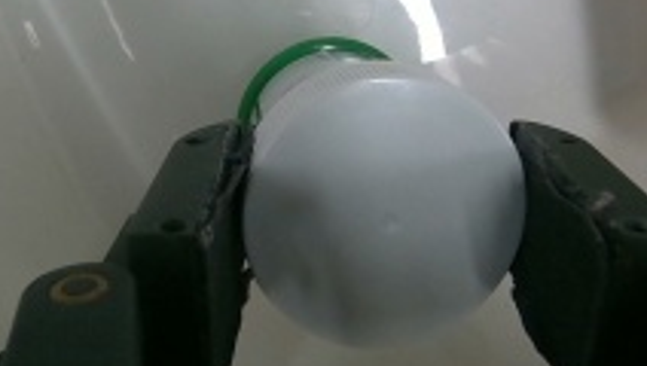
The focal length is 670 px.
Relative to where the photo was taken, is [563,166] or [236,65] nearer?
[563,166]

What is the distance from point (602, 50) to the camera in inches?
6.51

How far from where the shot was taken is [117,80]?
0.501 feet

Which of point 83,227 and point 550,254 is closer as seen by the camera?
point 550,254

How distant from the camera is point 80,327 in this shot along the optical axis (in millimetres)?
66

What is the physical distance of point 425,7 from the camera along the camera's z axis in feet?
0.511

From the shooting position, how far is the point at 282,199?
0.293 feet

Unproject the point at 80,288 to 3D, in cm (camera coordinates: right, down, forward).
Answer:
(-2.6, 1.1, 7.1)

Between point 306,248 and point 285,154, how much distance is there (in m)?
0.013

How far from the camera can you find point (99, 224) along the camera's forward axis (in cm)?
16.4

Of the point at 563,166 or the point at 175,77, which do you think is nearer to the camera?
the point at 563,166

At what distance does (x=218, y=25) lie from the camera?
151 millimetres

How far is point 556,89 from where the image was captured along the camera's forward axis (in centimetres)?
16.8

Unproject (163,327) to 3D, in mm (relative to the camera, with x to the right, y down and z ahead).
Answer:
(-18, 16, 77)

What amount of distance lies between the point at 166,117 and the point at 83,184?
2.6cm

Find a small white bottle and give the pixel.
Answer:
(379, 202)
